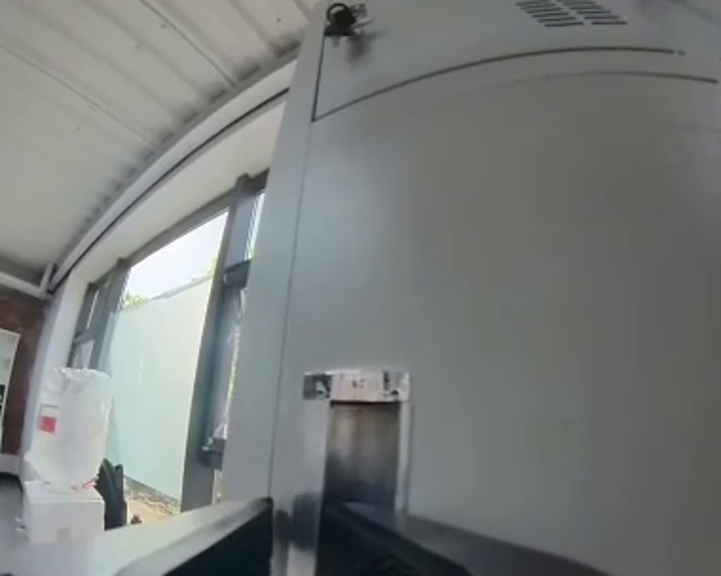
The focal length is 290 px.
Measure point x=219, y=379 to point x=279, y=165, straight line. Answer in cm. 116.4cm
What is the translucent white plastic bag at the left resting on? A white box
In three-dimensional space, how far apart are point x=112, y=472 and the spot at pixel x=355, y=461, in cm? 188.0cm
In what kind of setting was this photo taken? The photo was taken indoors, in a room with large windows.
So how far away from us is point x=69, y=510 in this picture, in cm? 44.3cm
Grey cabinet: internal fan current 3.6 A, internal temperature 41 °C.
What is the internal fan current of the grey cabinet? The internal fan current of the grey cabinet is 3.6 A.
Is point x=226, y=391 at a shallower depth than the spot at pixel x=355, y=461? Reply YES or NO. NO
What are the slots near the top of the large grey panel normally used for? Ventilation
